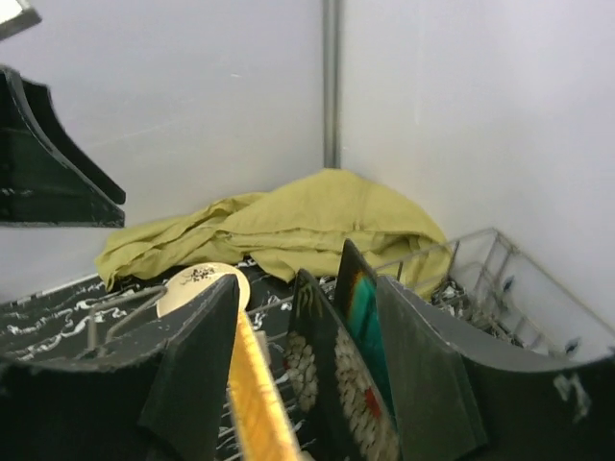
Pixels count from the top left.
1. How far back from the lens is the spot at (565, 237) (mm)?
I'd estimate 438 mm.
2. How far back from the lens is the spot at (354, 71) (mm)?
I'd estimate 690 mm.
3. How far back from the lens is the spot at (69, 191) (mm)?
I'd estimate 264 mm.
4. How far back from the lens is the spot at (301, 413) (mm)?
I'd estimate 491 mm.
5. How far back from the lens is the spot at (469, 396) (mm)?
I'd estimate 65 mm.
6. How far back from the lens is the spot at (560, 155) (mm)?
I'd estimate 411 mm.
